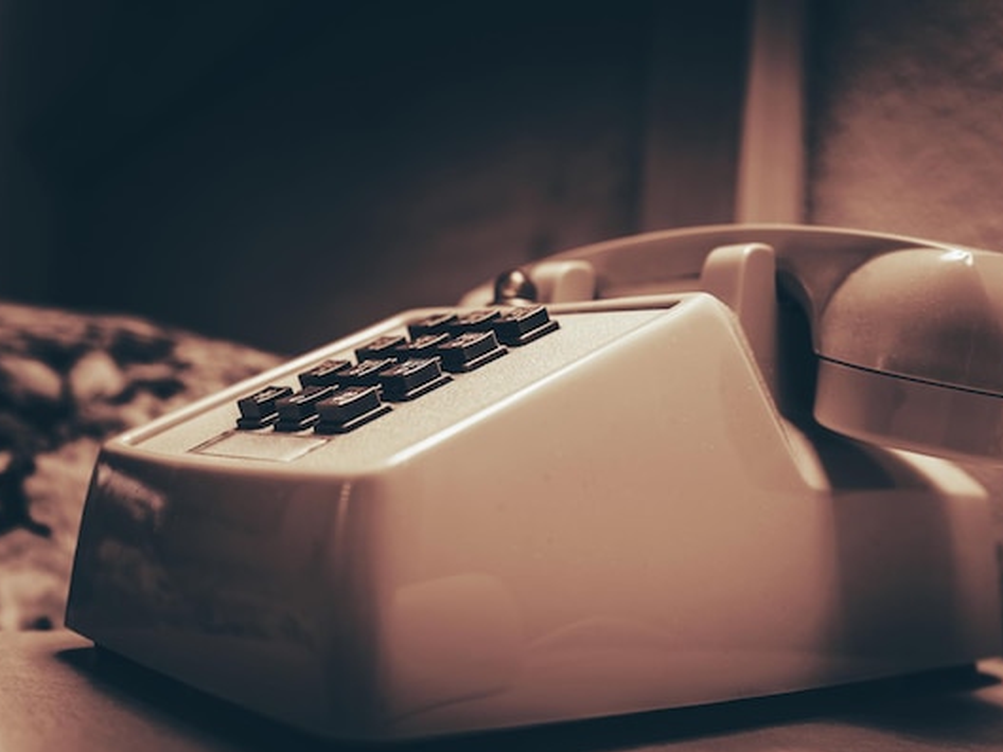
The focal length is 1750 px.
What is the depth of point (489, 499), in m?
0.331
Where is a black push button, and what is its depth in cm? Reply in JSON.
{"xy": [349, 410], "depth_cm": 35.0}
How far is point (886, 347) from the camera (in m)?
0.388
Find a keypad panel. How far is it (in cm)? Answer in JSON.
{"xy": [394, 370], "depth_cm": 36.3}
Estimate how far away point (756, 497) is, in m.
0.371
